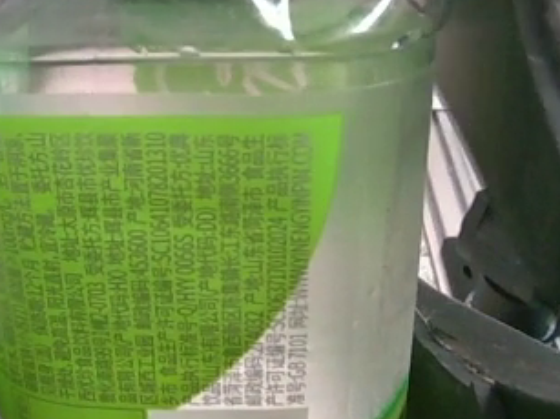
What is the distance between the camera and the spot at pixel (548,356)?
8.8 cm.
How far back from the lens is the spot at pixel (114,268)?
7.0 cm.
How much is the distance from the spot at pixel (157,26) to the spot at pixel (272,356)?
3.6 cm.
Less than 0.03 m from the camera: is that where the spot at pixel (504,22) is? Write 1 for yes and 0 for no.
0
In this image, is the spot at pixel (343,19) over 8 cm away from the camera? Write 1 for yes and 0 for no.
0
